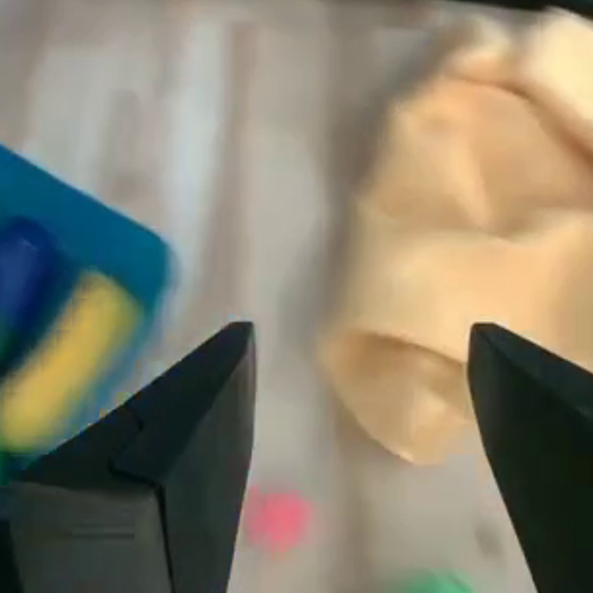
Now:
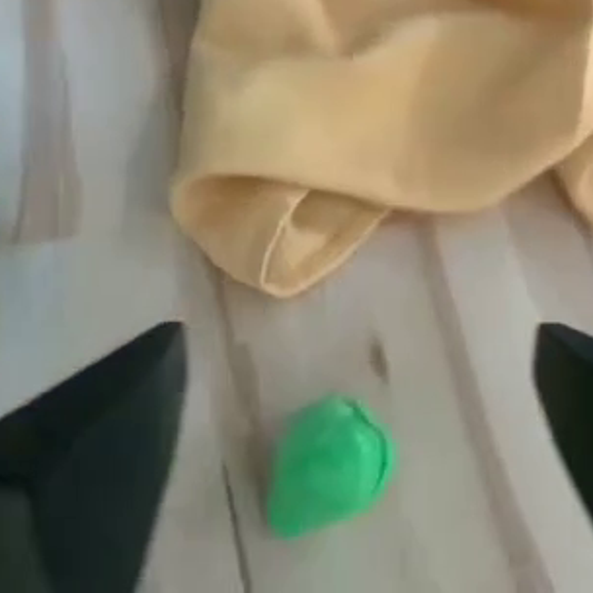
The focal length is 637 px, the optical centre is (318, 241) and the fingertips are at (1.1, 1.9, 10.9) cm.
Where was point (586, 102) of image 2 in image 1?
out of view
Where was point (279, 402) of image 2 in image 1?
[389, 568]
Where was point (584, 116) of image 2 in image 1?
out of view
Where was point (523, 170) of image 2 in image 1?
out of view
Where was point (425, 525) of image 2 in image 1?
out of view
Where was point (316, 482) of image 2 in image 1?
out of view
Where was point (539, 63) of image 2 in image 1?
out of view
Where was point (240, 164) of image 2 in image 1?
[388, 326]
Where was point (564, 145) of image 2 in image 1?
out of view
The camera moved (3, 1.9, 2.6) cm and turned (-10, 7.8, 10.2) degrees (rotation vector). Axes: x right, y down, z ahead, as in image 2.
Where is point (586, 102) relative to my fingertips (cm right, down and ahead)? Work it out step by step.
Same point in image 1: out of view, so can't triangulate
Depth ≈ 30.9 cm
Right of the camera = (x − centre x) × depth / focal length = (586 − 318) × 30.9 / 637 = 13.0 cm
Down from the camera = (y − centre y) × depth / focal length = (102 − 241) × 30.9 / 637 = -6.7 cm
From the fingertips = (right, down, depth) − fingertips = (13.0, -6.7, 30.9) − (1.1, 1.9, 10.9) = (11.9, -8.6, 20.0) cm
Between the fingers? no
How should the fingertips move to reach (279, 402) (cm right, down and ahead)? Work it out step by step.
Same point in image 1: (389, 568)
Lens distortion: small
Without the rotation = (389, 568) rotated by (10, -7.8, -10.2) degrees = (343, 427)
Disparity in x = 343 − 279 = 64 px
Pixels from centre = 343 − 318 = 25 px
Depth = (focal length × move right − pixels from centre × move ahead) / disparity = (637 × 3 − 25 × 2.6) / 64 = (1911 − 65) / 64 = 1846 / 64 = 28.8 cm
Right of the camera = (x − centre x) × depth / focal length = (279 − 318) × 28.8 / 637 = -1.8 cm
Down from the camera = (y − centre y) × depth / focal length = (402 − 241) × 28.8 / 637 = 7.3 cm
From the fingertips = (right, down, depth) − fingertips = (-1.8, 7.3, 28.8) − (1.1, 1.9, 10.9) = (-2.9, 5.4, 17.9) cm
Between the fingers? no
